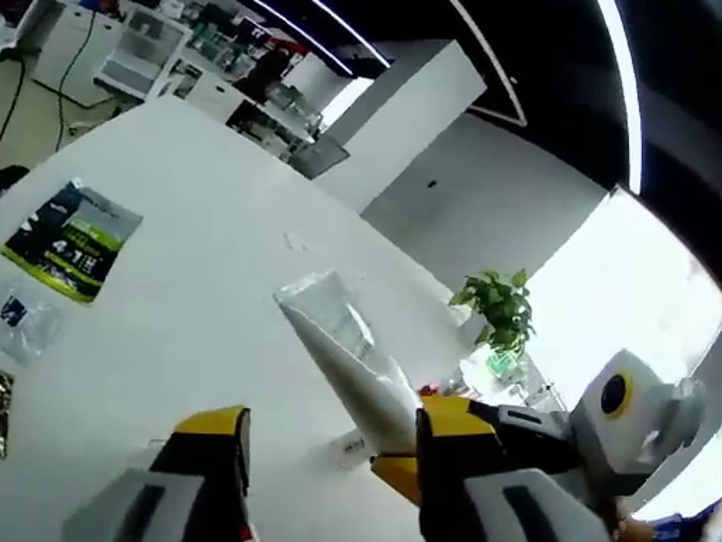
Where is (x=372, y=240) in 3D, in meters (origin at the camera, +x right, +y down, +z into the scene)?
(0.046, -0.125, 1.193)

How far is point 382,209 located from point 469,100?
6.382ft

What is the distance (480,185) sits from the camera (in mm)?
3293

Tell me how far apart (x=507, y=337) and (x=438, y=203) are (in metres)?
2.774

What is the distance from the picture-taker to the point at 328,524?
0.647 feet

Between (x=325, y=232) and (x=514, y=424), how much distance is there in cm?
70.5

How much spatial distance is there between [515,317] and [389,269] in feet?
1.888

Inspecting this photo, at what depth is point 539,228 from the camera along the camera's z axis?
102.64 inches

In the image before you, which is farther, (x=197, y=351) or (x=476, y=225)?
(x=476, y=225)

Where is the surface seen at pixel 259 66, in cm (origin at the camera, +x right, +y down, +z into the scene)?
(-124.4, -266.0, 301.6)

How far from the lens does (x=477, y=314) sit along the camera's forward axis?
1157 millimetres

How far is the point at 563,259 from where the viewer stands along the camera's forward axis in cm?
230.6

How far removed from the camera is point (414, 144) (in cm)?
301.2

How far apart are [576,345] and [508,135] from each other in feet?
9.120

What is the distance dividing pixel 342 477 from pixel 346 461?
0.020m

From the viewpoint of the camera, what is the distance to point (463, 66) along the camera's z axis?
8.453 feet

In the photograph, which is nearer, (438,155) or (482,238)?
(482,238)

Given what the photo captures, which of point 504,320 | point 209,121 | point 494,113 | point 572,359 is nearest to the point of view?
point 209,121

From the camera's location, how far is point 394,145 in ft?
9.697

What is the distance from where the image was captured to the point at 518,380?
3.871ft

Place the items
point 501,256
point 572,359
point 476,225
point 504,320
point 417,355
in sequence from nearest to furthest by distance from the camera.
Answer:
point 417,355
point 504,320
point 572,359
point 501,256
point 476,225

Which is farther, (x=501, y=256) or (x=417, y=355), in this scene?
(x=501, y=256)

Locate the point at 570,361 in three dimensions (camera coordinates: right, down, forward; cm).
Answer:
(176.2, 72.5, 193.2)
